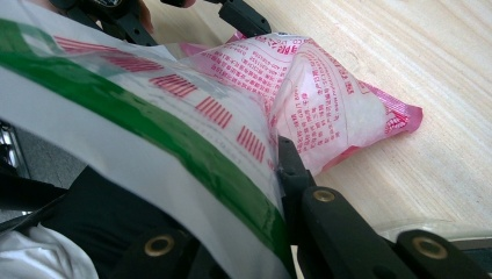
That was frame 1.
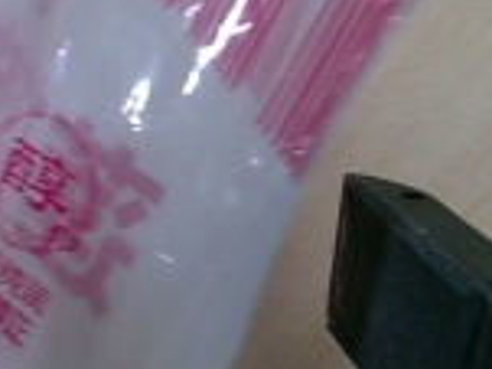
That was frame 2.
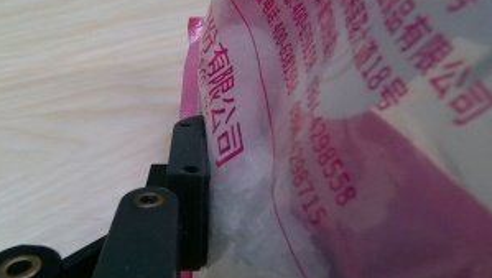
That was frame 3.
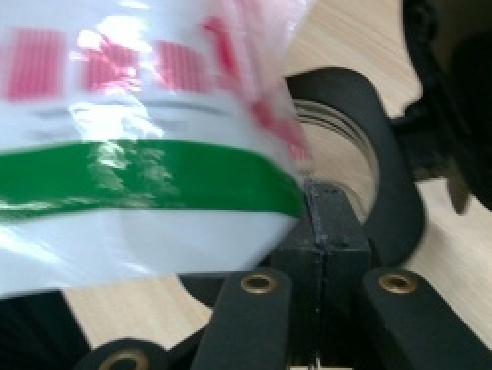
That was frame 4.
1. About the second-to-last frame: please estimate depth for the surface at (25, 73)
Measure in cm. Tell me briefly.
I'd say 17.6 cm.
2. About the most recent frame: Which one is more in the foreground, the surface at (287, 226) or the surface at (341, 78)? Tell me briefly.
The surface at (287, 226), it seems.
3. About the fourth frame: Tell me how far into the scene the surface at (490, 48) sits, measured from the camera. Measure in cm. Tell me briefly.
That's 9.2 cm.
